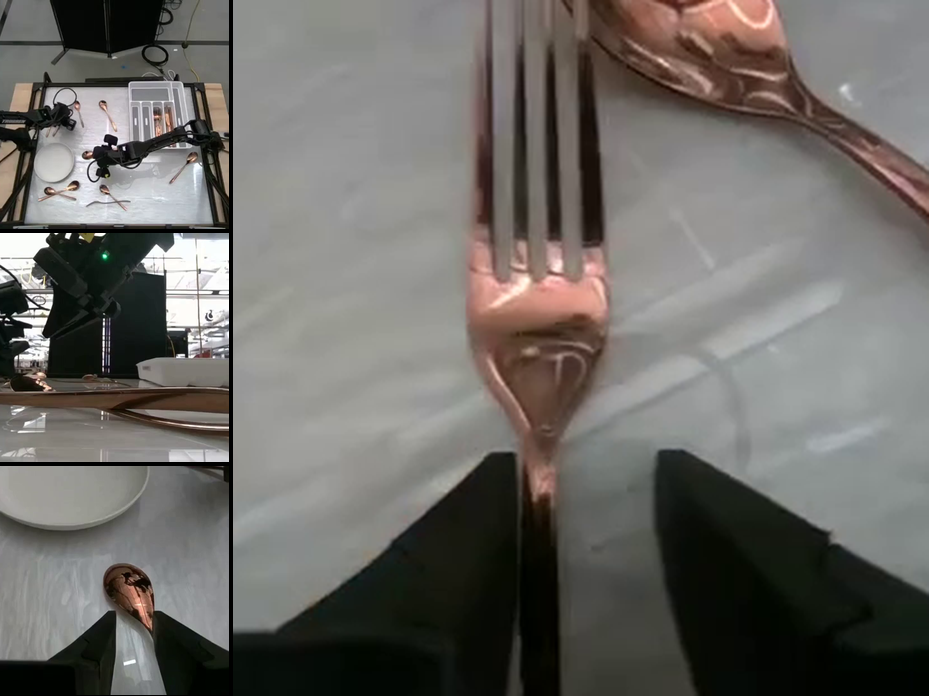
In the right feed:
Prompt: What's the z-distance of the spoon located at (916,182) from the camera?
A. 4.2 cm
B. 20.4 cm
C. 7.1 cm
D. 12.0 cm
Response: D

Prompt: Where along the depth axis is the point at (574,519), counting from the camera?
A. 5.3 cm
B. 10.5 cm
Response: B

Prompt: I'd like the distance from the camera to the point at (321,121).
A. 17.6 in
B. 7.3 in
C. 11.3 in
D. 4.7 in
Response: D

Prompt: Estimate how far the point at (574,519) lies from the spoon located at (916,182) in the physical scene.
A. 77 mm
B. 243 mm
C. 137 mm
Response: A

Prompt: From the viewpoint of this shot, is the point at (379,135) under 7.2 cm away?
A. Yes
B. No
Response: B

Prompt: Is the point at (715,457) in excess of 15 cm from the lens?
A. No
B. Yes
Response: A

